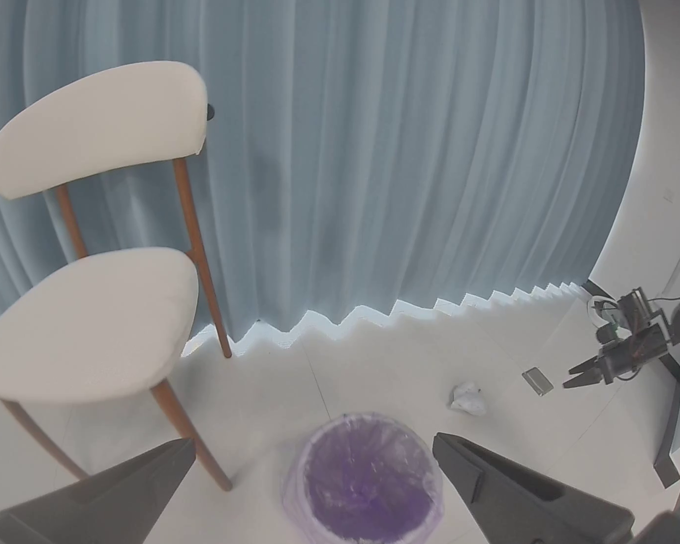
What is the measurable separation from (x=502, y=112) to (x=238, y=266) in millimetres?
1011

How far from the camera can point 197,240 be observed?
53.4cm

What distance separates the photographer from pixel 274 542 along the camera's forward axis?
32.8 cm

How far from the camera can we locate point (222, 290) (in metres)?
0.677

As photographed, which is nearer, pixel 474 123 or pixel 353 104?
pixel 353 104

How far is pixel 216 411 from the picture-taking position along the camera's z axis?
58.1 centimetres

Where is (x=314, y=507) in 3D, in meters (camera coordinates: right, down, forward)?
(-0.027, 0.328, 0.264)

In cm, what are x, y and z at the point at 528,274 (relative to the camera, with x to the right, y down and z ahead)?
(106.3, -1.9, 128.0)

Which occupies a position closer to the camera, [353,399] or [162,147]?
[162,147]

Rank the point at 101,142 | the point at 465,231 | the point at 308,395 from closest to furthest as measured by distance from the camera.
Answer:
the point at 101,142 < the point at 308,395 < the point at 465,231

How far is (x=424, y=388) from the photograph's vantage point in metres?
0.750

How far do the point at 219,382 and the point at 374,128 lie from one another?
32.55 inches

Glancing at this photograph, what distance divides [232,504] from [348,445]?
1.040 feet

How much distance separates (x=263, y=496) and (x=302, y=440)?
0.558 feet

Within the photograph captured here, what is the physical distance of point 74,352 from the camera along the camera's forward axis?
0.199 meters

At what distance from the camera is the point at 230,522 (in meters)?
0.344

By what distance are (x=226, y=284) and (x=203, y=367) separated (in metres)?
0.295

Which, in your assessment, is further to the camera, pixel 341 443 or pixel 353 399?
pixel 353 399

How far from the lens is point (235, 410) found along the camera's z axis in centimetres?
59.3

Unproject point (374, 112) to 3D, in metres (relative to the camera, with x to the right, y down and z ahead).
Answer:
(0.092, -0.399, 0.596)

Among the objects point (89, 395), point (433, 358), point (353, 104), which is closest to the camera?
point (89, 395)

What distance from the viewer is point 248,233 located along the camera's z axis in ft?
2.314

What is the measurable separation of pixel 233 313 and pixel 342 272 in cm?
36.4
